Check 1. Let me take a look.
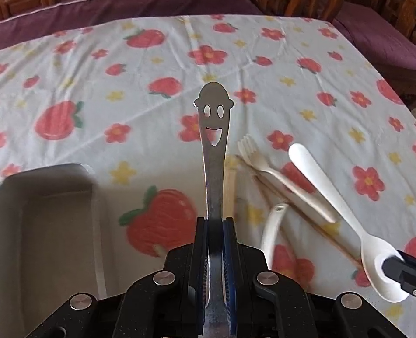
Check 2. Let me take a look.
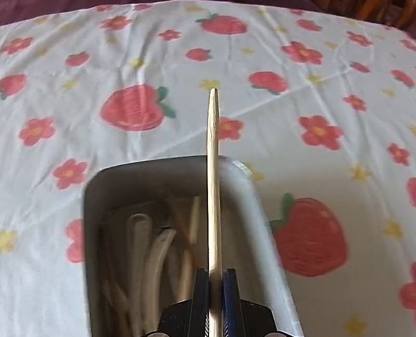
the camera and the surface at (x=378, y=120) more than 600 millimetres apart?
nope
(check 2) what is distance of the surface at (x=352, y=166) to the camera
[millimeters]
about 322 millimetres
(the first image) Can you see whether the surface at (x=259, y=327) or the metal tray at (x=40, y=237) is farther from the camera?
the metal tray at (x=40, y=237)
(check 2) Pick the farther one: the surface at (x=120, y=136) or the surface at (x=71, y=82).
the surface at (x=71, y=82)
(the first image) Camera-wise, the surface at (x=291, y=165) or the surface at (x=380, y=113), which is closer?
the surface at (x=291, y=165)
